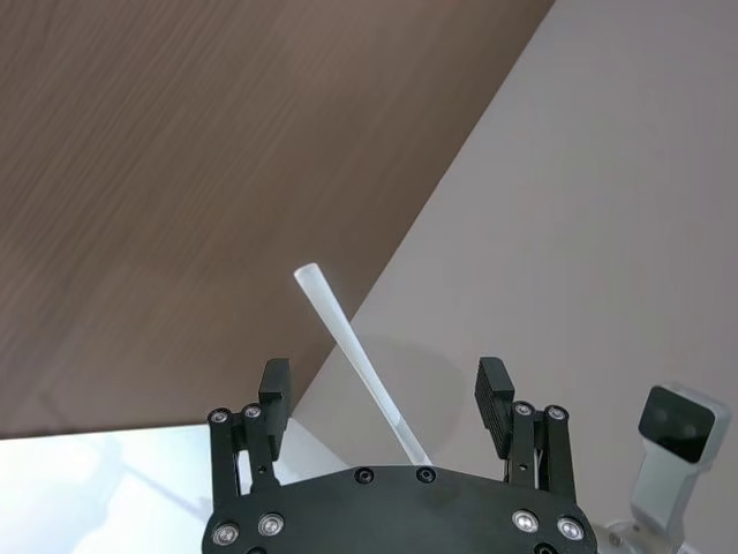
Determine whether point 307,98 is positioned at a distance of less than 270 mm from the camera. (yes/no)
No

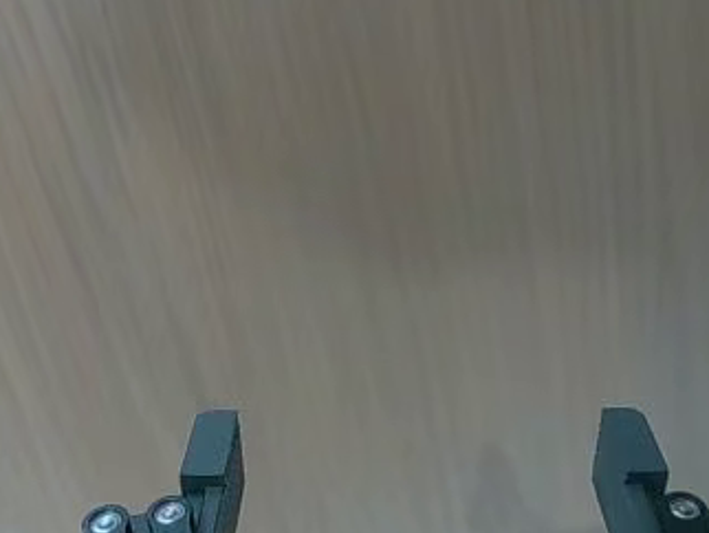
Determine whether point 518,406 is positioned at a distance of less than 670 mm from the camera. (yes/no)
Yes

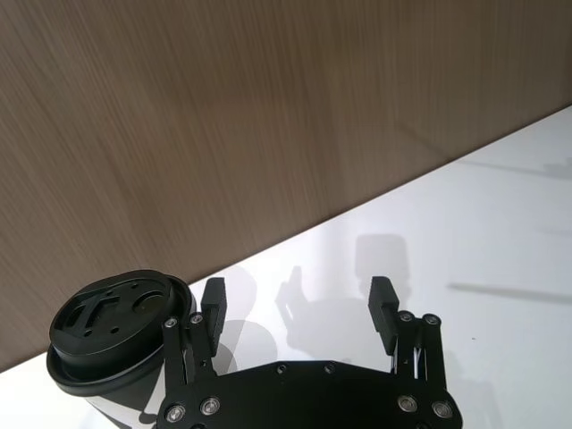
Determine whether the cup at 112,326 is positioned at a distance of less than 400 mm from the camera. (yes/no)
Yes

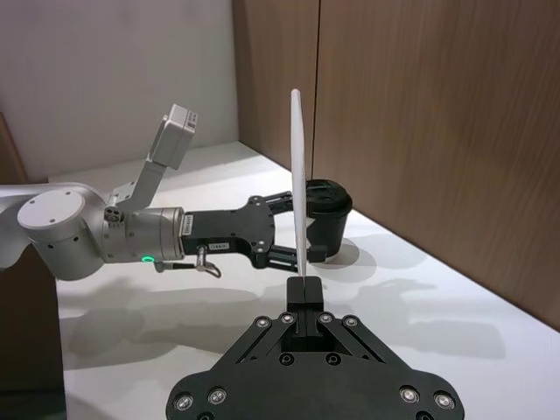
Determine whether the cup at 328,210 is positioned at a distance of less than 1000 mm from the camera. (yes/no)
Yes

